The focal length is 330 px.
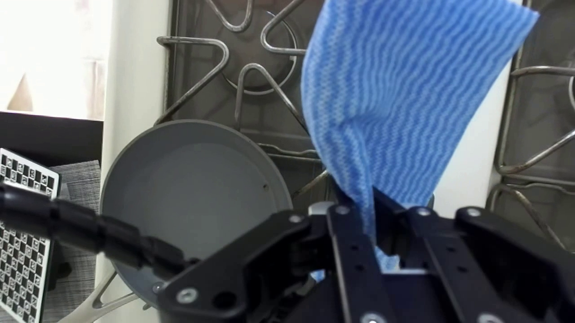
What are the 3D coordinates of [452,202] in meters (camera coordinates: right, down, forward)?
(0.182, 0.045, 0.369)

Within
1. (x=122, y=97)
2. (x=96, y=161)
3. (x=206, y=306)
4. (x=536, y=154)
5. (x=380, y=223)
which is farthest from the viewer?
(x=96, y=161)

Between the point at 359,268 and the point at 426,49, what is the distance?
102mm

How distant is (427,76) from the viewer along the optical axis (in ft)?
0.484

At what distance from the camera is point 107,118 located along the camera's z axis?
1.352ft

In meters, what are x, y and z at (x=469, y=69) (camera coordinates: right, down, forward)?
(0.080, -0.042, 0.147)

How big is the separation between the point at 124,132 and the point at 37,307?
1.370 ft

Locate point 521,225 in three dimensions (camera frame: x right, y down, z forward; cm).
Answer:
(25.4, 6.9, 36.2)

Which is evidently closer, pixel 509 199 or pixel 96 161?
pixel 509 199

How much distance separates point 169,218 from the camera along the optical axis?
383 millimetres

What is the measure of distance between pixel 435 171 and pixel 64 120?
26.63 inches

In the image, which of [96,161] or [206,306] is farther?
[96,161]

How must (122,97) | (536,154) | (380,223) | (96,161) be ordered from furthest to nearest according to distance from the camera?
(96,161) → (122,97) → (536,154) → (380,223)

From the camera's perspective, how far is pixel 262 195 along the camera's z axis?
36.1cm

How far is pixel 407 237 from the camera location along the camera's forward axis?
102mm

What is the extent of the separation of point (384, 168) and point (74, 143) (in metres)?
0.645

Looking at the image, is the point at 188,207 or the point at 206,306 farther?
the point at 188,207

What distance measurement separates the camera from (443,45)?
14.1 cm

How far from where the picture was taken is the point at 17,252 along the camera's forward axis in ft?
2.011

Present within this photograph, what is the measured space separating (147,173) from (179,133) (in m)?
0.064

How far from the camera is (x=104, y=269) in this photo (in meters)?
0.421

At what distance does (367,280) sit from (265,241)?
1.44 inches

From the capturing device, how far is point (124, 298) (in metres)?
0.353
